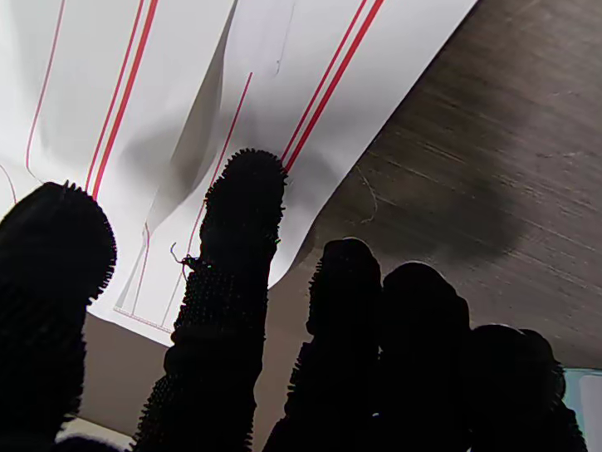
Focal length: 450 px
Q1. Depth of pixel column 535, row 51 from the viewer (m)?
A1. 0.089 m

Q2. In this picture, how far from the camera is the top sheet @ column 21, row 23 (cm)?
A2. 10.6 cm

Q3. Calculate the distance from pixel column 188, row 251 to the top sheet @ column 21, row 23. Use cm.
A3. 9.0 cm

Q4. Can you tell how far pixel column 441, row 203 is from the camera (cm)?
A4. 12.5 cm

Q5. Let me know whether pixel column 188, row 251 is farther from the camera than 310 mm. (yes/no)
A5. no

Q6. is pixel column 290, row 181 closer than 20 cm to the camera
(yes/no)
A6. yes

